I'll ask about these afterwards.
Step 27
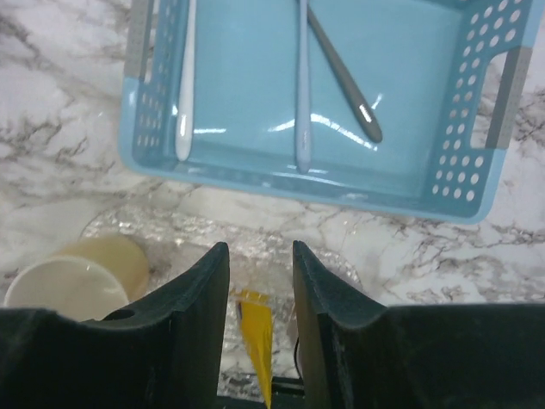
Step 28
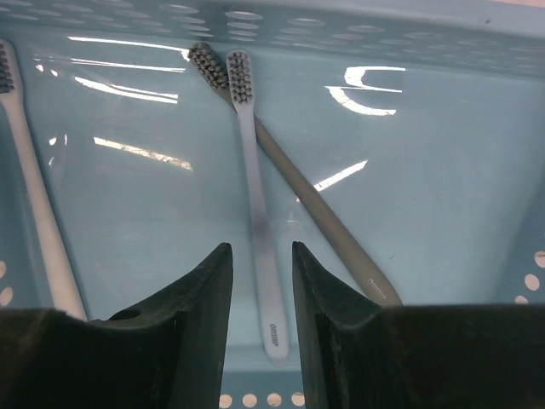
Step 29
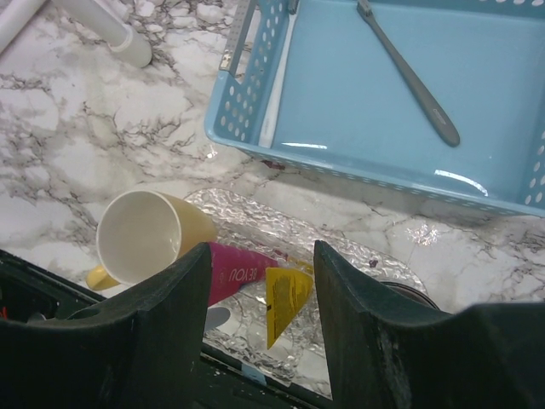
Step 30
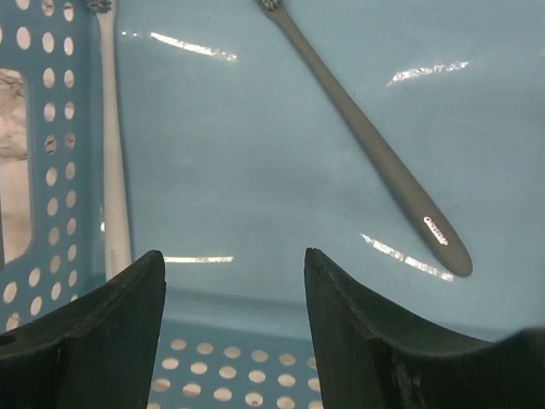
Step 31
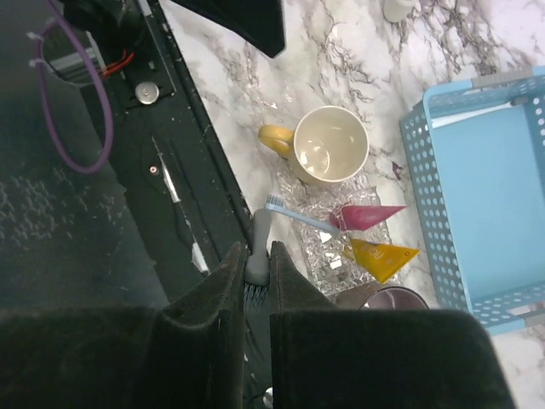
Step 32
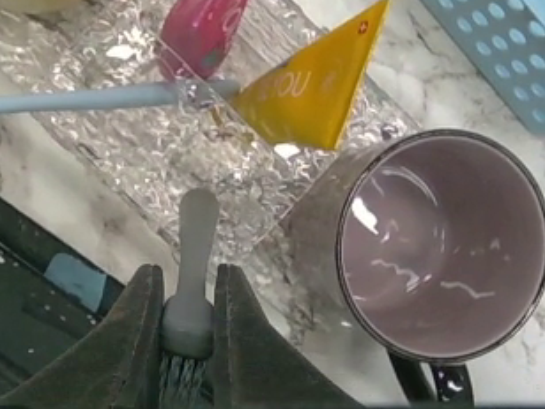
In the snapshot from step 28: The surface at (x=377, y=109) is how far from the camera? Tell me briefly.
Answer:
Roughly 15.5 centimetres.
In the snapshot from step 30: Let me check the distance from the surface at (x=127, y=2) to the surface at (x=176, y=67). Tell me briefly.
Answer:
Approximately 3.8 centimetres.
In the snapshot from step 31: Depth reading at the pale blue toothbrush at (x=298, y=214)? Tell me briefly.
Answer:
Somewhere near 34.3 centimetres.
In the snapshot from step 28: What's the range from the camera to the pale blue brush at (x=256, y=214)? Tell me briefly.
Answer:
Maybe 17.1 centimetres.
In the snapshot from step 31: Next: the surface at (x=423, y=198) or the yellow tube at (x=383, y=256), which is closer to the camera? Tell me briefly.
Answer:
That would be the yellow tube at (x=383, y=256).
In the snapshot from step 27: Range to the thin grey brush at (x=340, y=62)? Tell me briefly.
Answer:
The thin grey brush at (x=340, y=62) sits about 31.6 centimetres away.
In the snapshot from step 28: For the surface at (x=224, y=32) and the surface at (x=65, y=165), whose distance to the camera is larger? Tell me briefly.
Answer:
The surface at (x=65, y=165), by depth.
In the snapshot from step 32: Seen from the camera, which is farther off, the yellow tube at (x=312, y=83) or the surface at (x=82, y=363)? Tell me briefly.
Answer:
The yellow tube at (x=312, y=83) is farther.
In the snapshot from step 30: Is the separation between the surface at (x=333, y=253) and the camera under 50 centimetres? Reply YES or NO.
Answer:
YES
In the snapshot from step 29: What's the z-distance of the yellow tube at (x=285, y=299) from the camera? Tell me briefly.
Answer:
I'd estimate 21.8 centimetres.
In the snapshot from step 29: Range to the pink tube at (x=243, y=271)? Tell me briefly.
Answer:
Somewhere near 25.5 centimetres.
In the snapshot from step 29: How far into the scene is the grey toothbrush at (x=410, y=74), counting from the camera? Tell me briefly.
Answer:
32.9 centimetres.
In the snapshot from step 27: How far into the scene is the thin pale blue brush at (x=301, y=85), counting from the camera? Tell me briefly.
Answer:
Maybe 31.8 centimetres.
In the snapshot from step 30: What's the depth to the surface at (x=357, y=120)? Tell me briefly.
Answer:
Its depth is about 20.7 centimetres.
